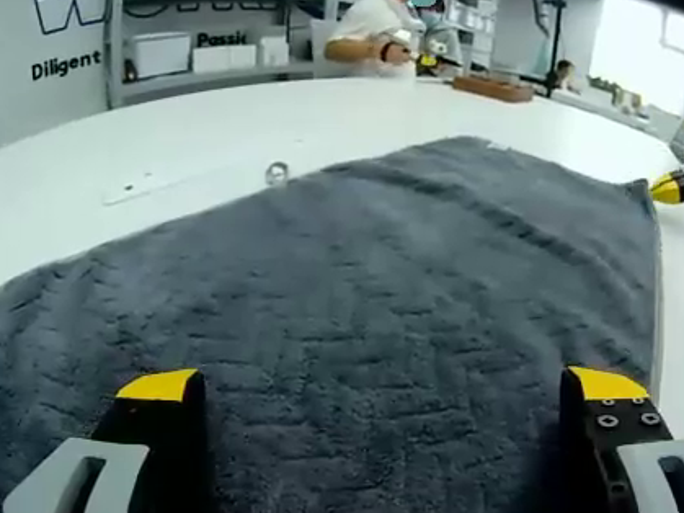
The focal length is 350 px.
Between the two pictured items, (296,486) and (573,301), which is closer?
(296,486)

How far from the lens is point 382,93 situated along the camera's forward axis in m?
0.863

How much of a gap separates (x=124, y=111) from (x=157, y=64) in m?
1.448

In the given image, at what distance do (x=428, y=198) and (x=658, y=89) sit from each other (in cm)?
548.4

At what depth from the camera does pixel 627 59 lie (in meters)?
3.091

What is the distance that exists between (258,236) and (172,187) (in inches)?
5.47

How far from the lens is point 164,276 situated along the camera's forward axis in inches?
7.72

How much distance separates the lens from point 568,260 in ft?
0.740

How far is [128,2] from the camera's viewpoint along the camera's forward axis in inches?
55.72

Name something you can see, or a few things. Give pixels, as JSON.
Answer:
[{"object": "small ring", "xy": [276, 175]}]

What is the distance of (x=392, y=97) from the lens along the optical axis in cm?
81.6

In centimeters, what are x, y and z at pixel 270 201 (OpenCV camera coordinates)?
(-6.1, -4.5, 28.6)

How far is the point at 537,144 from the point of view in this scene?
532 millimetres

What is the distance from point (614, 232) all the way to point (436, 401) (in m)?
0.274

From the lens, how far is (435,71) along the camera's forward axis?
4.711ft

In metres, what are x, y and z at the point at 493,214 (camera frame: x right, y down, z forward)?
(0.133, -0.035, 0.282)

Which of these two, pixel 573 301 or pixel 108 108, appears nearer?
pixel 573 301

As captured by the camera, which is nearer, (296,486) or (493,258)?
(296,486)
